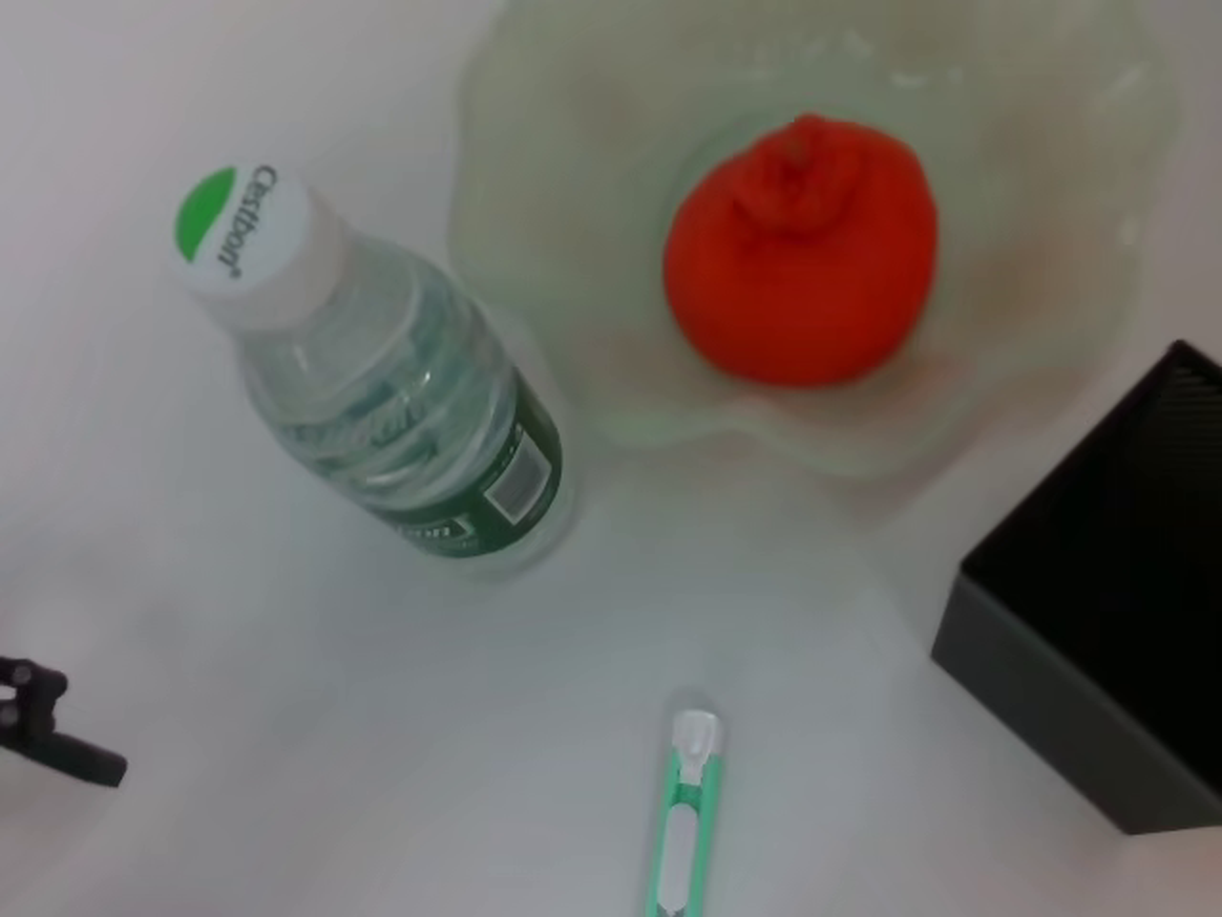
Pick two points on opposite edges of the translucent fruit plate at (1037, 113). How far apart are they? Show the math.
Real size ≈ 21.1 cm
Opposite edges: (453, 237), (1140, 237)
Size in pixels = 1140 − 453 = 687 px
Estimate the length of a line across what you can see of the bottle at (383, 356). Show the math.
Real size ≈ 5.4 cm
Opposite edges: (289, 451), (453, 287)
Size in pixels = √((453 − 289)² + (451 − 287)²) = 232 px
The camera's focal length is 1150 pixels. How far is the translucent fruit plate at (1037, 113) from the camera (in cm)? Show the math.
Depth = focal length × real size ÷ size in pixels = 1150 × 21.1 ÷ 687 = 35.3 cm
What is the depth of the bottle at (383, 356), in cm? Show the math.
Depth = focal length × real size ÷ size in pixels = 1150 × 5.4 ÷ 232 = 26.8 cm
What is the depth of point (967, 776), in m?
0.328
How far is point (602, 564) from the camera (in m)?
0.366
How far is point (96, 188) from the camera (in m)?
0.450
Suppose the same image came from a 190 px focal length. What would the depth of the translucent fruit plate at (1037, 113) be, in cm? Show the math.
Depth = focal length × real size ÷ size in pixels = 190 × 21.1 ÷ 687 = 5.8 cm
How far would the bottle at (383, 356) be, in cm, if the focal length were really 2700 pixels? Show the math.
Depth = focal length × real size ÷ size in pixels = 2700 × 5.4 ÷ 232 = 62.8 cm
